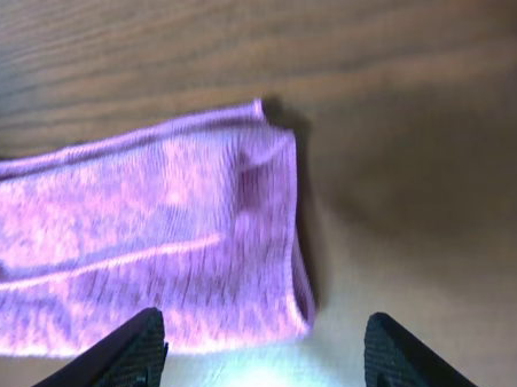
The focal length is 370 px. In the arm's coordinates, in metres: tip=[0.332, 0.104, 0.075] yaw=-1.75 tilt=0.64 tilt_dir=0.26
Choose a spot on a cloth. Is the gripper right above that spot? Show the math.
Cloth: at (59, 239)
Spot straight below the gripper: (317, 304)
Error right in the picture ≈ -0.145 m
Error up in the picture ≈ 0.030 m
Picture right, in the arm's axes = (cos(yaw), sin(yaw)) = (cos(-1.75), sin(-1.75)) = (-0.178, -0.984)
Picture up, in the arm's axes = (-sin(yaw), cos(yaw)) = (0.984, -0.178)
Move = error right × picture right + error up × picture up = -0.145 × (-0.178, -0.984) + 0.030 × (0.984, -0.178) = (0.055, 0.137) m
Goal = tip + move = (0.332, 0.104) + (0.055, 0.137) = (0.387, 0.241) m
Distance to move = √(0.055² + 0.137²) = 0.148 m
Lined up (within 0.02 m)? 0.148 ≥ 0.02, so no
